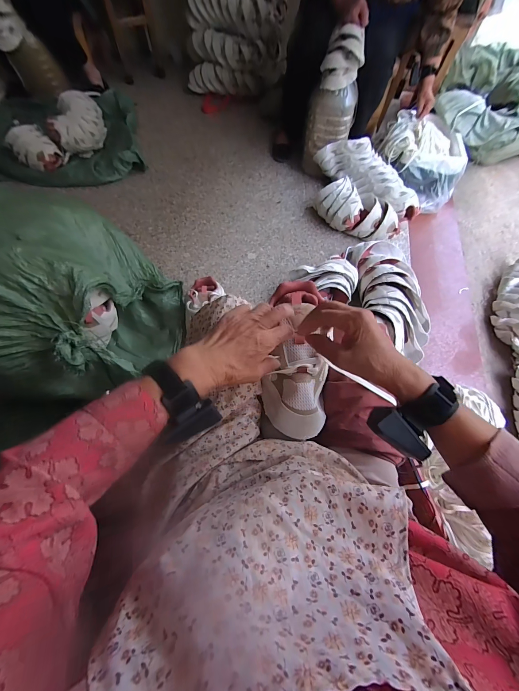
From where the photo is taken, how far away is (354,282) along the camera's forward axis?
943 millimetres

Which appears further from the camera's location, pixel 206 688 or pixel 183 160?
pixel 183 160

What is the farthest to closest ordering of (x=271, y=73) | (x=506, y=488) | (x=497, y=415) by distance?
(x=271, y=73) > (x=497, y=415) > (x=506, y=488)

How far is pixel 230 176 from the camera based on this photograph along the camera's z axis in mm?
1342

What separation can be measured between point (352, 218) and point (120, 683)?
1.255m

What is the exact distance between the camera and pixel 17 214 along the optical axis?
72.3cm

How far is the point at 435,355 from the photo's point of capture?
95.3 centimetres

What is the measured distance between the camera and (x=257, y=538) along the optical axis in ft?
0.747

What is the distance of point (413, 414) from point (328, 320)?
0.139 m

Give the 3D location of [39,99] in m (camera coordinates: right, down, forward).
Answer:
(-1.166, -1.302, 1.472)

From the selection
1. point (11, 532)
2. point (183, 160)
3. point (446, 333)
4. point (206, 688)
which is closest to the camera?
point (206, 688)

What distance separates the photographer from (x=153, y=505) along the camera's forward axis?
0.373m

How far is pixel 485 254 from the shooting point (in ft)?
4.105

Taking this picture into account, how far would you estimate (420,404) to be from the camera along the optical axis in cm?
30.0

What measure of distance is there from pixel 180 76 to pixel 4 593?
2.581 m

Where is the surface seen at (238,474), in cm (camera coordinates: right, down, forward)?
(-2.6, 15.7, 33.8)

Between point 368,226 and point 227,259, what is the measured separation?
582 mm

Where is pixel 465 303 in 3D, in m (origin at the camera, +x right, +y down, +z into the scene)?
(0.798, -0.162, 1.080)

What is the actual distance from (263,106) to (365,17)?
2.427 feet

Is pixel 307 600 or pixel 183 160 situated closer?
pixel 307 600

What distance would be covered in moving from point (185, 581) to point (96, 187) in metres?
1.554

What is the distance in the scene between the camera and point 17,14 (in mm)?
1262

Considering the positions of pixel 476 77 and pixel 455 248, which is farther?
pixel 476 77
